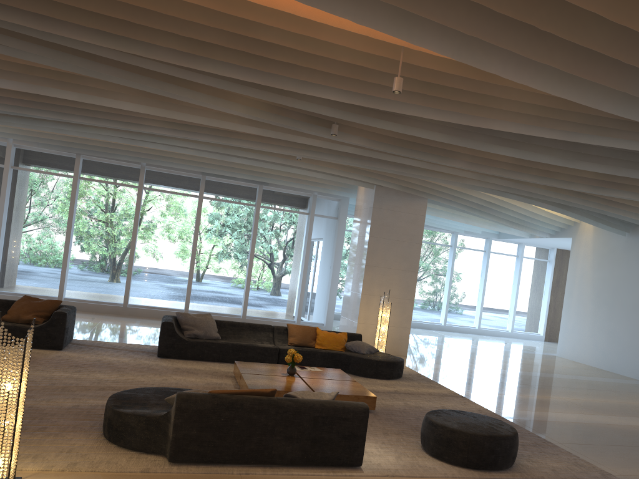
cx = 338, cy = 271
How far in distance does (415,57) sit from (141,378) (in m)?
5.09

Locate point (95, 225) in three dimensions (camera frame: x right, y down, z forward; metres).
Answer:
(-5.61, -1.06, 12.76)

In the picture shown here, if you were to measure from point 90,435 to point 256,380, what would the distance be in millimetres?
2359

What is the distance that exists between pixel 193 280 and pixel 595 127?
32.4 feet

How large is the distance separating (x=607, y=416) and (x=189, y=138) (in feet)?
26.1

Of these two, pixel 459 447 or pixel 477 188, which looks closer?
pixel 459 447

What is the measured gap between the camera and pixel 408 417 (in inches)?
273

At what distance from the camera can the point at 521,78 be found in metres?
4.65

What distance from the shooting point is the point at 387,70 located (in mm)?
5490

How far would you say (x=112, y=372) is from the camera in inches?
286

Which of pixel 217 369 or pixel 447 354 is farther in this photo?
pixel 447 354

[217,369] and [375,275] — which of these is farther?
[375,275]

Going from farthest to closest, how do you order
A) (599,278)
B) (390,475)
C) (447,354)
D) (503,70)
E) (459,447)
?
(599,278) → (447,354) → (459,447) → (390,475) → (503,70)

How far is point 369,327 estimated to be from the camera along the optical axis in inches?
470

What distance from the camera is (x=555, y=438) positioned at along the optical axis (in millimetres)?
6918

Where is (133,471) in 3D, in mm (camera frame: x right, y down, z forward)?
(-1577, 1535, 4249)

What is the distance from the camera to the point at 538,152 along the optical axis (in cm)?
724

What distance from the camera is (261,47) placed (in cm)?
525

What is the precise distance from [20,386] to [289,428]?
81.1 inches

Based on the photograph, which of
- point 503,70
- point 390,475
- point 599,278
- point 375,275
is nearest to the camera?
point 503,70

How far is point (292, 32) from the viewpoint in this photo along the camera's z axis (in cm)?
518

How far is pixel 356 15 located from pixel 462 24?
0.79 m

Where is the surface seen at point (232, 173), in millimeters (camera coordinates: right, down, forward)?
(-2442, -2248, 12722)
